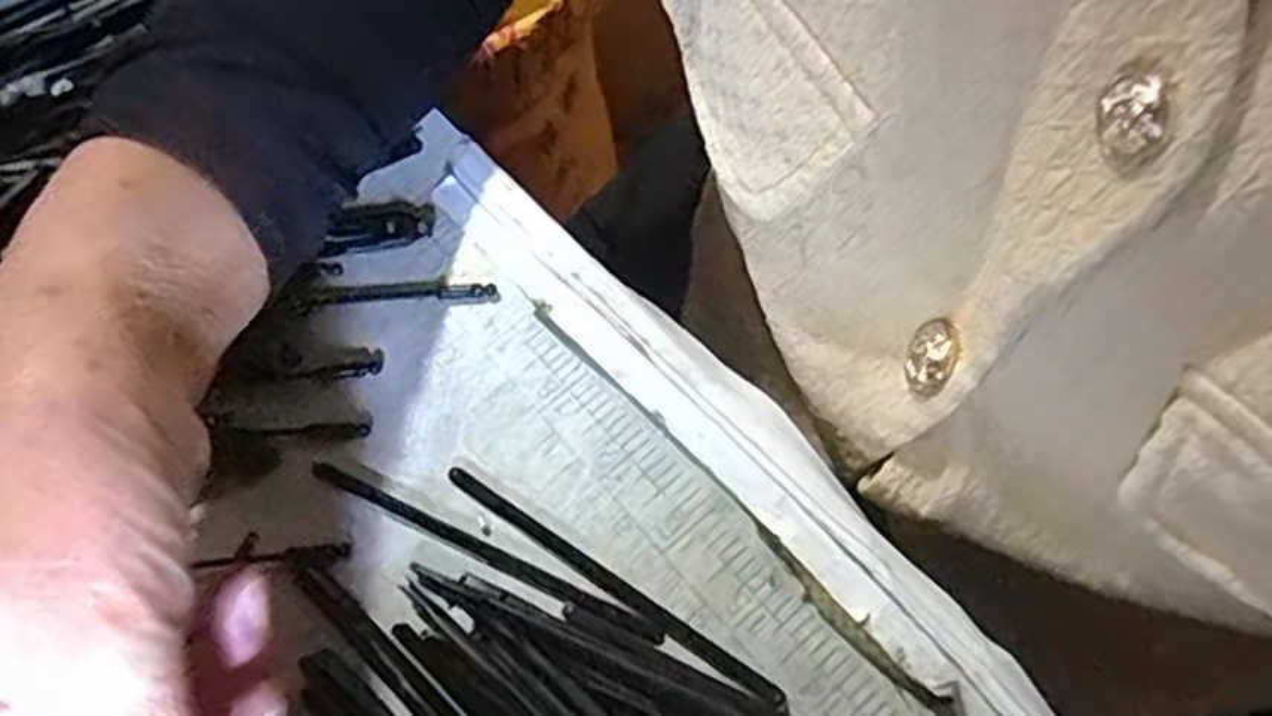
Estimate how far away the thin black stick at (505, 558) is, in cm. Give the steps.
Endpoints: (313, 468), (662, 640)
Real span: about 9.8 cm
Span in pixels = sqrt((662 - 313)^2 + (640 - 468)^2) = 389 px
Focal length: about 1000 px
Depth = focal length * real span / span in pixels = 1000 * 9.8 / 389 = 25.2 cm
